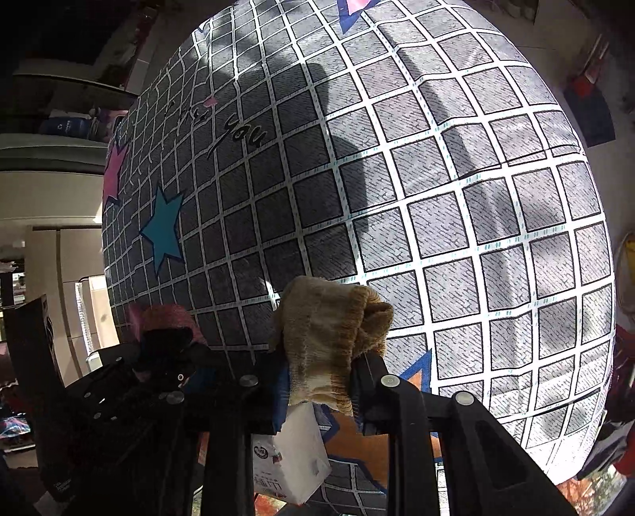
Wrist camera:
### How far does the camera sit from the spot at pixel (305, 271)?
19.6 cm.

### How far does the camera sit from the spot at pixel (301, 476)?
16.6 cm.

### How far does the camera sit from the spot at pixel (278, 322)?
10.9 cm.

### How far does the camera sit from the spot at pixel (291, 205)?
19.6 cm.

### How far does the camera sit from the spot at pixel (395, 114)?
15.0 cm.

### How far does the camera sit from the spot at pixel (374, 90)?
15.4 cm.

